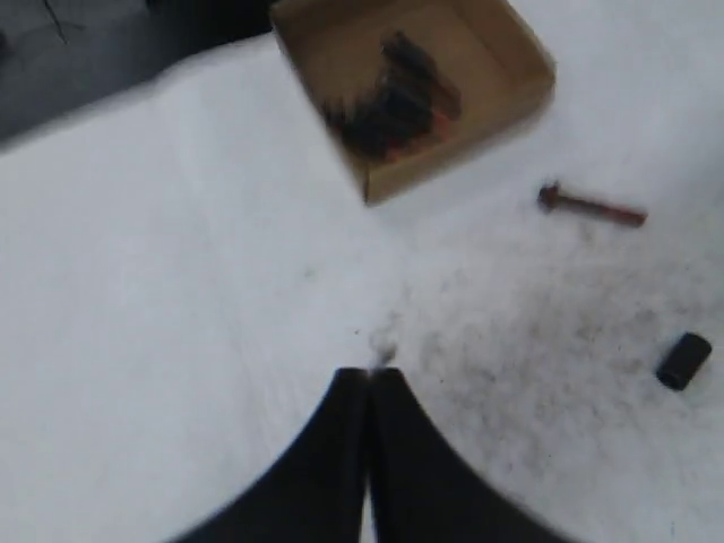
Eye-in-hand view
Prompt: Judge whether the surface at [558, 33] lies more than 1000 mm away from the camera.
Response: No.

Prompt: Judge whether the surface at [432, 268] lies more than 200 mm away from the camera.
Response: Yes.

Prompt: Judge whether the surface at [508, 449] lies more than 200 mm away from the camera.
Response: Yes.

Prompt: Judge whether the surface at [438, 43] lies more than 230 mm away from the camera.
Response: Yes.

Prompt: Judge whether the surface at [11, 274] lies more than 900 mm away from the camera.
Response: No.

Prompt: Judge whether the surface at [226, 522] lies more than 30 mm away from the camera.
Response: Yes.

